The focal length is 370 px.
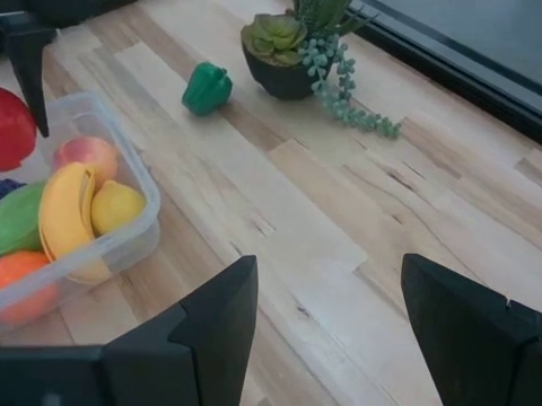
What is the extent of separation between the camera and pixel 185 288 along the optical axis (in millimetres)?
299

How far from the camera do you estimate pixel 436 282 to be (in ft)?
0.27

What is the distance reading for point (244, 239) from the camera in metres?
0.32

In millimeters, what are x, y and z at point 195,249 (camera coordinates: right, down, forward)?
(-64, 40, 318)

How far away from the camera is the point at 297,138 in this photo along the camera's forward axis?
15.16 inches

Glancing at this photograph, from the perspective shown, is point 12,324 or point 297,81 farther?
point 297,81

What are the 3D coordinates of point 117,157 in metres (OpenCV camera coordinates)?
(-0.138, -0.042, 0.343)

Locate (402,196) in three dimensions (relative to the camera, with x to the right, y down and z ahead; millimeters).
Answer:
(123, -6, 334)

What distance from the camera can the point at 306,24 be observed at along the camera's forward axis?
1.187 feet

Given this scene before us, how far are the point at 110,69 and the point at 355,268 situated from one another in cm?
39.3

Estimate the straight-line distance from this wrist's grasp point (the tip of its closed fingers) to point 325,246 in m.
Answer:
0.21

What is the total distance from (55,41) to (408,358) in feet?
1.89

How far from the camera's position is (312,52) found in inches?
14.11

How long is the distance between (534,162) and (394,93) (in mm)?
163

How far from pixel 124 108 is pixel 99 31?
7.11 inches

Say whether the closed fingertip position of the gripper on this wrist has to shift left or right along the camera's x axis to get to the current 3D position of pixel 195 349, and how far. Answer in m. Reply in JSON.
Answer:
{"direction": "left", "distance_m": 0.030}

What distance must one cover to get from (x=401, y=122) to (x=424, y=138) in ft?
0.10

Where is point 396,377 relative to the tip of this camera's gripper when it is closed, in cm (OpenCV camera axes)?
(7.0, 10.3, 14.1)

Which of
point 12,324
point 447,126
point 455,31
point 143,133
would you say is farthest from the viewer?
point 455,31

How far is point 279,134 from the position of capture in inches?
15.36

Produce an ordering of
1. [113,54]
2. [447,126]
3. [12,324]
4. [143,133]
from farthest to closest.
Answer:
[113,54] → [143,133] → [447,126] → [12,324]

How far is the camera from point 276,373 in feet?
0.84

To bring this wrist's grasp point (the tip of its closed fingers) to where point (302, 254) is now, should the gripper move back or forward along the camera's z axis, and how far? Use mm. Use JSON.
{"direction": "forward", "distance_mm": 200}

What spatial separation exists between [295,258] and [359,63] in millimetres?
278

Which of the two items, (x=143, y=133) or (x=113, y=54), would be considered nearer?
(x=143, y=133)

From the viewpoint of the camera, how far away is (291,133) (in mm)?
390

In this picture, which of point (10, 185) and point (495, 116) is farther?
point (495, 116)
